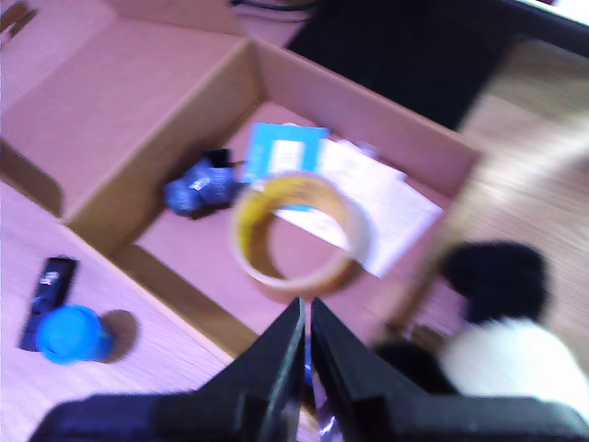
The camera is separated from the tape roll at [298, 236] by 33.0 centimetres.
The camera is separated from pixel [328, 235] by 32.8 centimetres.
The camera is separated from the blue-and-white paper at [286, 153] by 36.2 centimetres.
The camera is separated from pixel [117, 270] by 25.7 centimetres.
